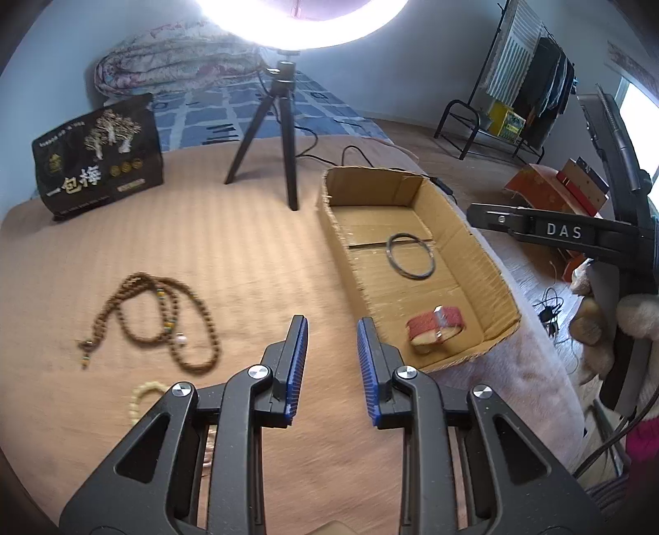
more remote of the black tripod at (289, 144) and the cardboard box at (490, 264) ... The black tripod.
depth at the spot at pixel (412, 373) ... 7.7 centimeters.
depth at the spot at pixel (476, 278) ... 28.2 centimeters.
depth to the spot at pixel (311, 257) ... 29.8 centimeters.
